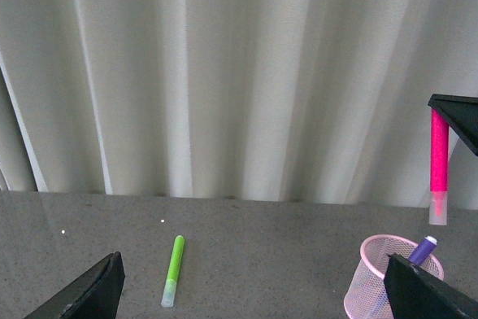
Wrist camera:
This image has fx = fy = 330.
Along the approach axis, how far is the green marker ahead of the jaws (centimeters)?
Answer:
23.4 centimeters.
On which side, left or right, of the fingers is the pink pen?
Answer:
Right.
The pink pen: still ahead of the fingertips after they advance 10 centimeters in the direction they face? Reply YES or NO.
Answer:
YES.
